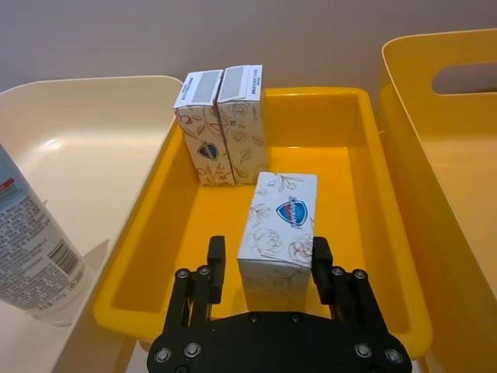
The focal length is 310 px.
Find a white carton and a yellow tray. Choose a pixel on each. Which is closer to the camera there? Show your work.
White carton: pixel (275, 254), depth ~ 14.8 cm
Yellow tray: pixel (321, 128), depth ~ 32.6 cm
Depths: 14.8 < 32.6
Closer: white carton
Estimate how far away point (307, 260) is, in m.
0.146
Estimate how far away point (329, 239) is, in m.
0.266
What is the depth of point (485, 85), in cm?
29.6
